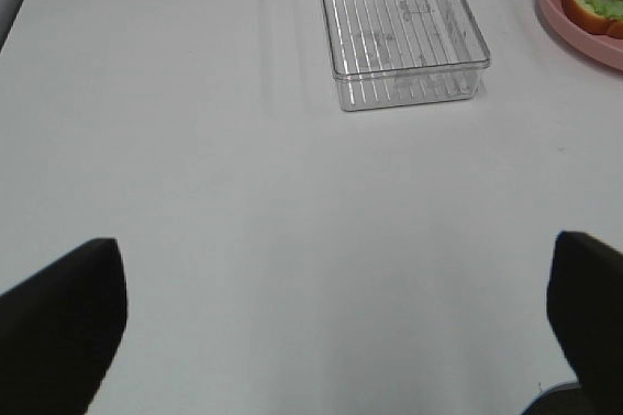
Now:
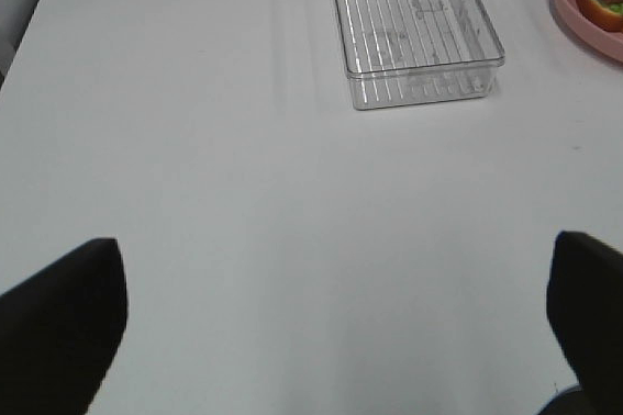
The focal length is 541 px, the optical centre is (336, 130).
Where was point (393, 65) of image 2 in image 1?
[381, 66]
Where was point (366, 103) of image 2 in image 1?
[353, 105]
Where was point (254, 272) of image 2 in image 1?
[240, 274]
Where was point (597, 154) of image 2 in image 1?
[581, 155]
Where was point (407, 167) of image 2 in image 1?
[394, 168]
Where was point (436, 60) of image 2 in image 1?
[423, 62]
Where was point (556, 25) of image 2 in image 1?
[541, 28]
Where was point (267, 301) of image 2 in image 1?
[254, 303]
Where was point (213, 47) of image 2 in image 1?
[200, 48]
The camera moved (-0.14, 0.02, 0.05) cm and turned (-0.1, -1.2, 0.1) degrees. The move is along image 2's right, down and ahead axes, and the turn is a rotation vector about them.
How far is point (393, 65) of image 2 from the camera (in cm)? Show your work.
Same point in image 1: (381, 66)
Lens distortion: small
With the camera's turn undone = (381, 66) rotated by (0.1, 1.2, -0.1) degrees = (392, 65)
Disparity in x = 392 - 393 = -1 px, too small to triangulate
Depth ≈ 51.9 cm
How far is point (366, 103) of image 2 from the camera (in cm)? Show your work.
Same point in image 1: (353, 105)
Lens distortion: small
With the camera's turn undone = (353, 105) rotated by (0.1, 1.2, -0.1) degrees = (364, 104)
Disparity in x = 364 - 366 = -2 px, too small to triangulate
Depth ≈ 48.2 cm
